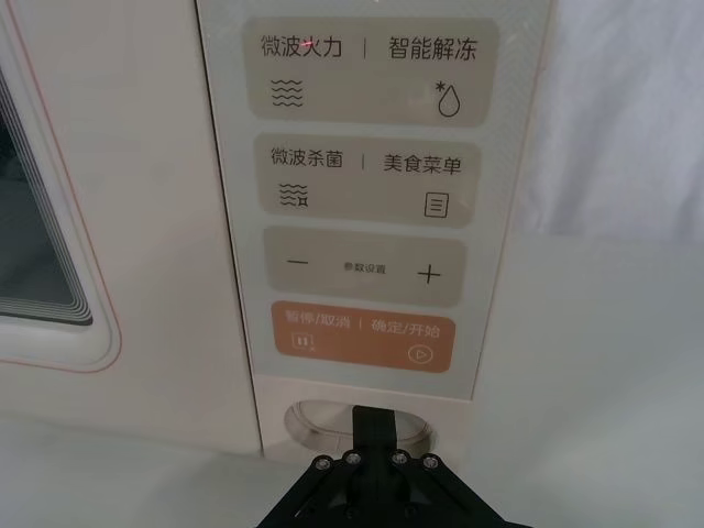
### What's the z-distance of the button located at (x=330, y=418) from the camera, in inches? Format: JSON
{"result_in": 6.7}

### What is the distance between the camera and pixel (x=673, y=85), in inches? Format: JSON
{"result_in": 15.9}

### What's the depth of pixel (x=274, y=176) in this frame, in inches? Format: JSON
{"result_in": 4.6}

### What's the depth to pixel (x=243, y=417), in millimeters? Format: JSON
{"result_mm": 175}

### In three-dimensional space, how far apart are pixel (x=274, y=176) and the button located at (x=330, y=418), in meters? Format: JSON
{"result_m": 0.100}

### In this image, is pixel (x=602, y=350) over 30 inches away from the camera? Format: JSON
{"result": false}

